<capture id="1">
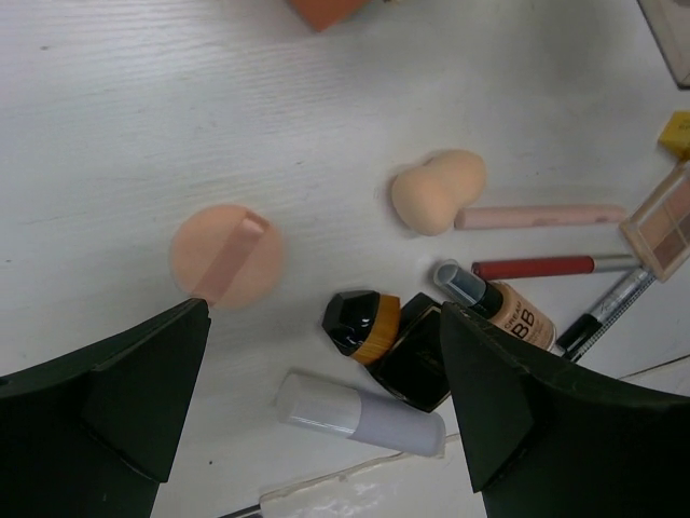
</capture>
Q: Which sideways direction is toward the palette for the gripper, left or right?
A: right
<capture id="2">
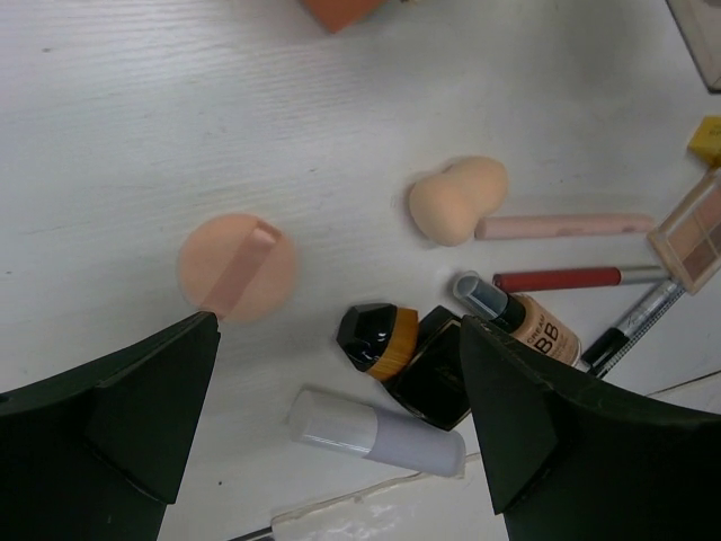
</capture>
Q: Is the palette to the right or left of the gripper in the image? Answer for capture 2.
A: right
